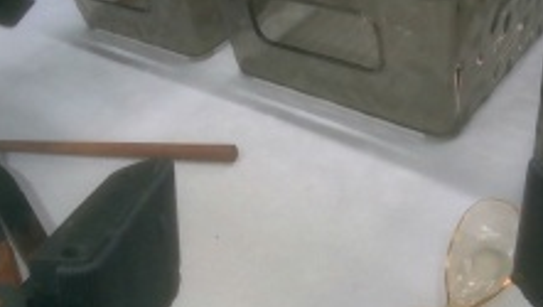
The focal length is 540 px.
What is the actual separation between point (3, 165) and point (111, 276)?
11.47 inches

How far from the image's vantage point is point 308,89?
0.986ft

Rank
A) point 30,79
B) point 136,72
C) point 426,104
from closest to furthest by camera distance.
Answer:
point 426,104 < point 136,72 < point 30,79

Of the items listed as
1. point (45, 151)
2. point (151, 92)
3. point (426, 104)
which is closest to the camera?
point (426, 104)

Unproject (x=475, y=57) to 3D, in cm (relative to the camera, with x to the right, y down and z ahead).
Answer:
(9.2, -4.3, 23.7)

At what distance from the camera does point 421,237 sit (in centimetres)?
21.7

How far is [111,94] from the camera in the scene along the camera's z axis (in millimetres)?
360

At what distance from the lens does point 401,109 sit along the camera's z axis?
257 mm

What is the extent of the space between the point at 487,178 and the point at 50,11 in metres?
0.416

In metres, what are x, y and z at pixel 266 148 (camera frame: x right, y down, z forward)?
(-0.002, -0.003, 0.282)

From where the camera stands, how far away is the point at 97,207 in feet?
0.262

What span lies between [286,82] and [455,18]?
4.75 inches

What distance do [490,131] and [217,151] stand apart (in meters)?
0.137

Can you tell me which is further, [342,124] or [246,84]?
[246,84]

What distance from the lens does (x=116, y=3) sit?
1.270 feet

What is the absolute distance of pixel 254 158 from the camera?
0.278 m

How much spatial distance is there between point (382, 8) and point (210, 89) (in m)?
0.141

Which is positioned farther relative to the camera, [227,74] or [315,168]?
[227,74]

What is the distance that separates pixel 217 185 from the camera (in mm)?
269

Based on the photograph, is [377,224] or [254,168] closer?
[377,224]

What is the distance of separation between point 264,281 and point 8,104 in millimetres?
257

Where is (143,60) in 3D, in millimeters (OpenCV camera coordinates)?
(-90, -66, 383)

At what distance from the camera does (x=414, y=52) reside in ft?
0.748
